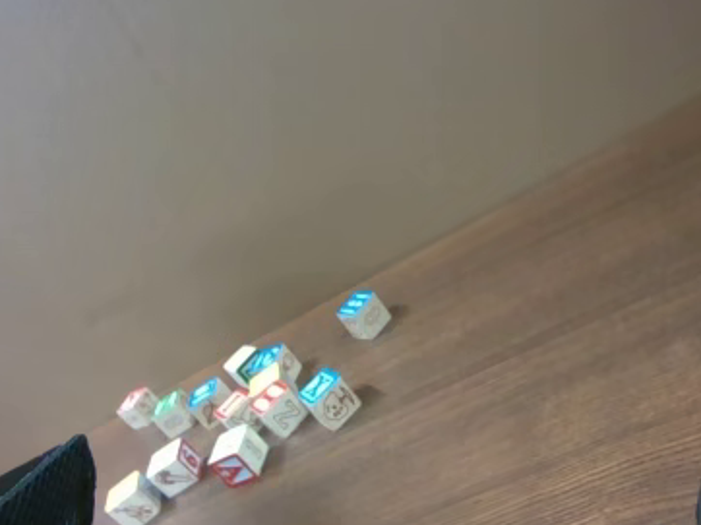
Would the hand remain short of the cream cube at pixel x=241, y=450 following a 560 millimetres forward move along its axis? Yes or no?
No
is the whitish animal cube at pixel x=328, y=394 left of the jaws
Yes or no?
Yes
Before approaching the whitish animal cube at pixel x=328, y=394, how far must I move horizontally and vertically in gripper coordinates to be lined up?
Left by 52 millimetres; down by 217 millimetres
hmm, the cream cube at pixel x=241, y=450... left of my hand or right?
Left
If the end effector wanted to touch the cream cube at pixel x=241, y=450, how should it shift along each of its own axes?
Left by 118 millimetres; down by 261 millimetres; forward by 290 millimetres
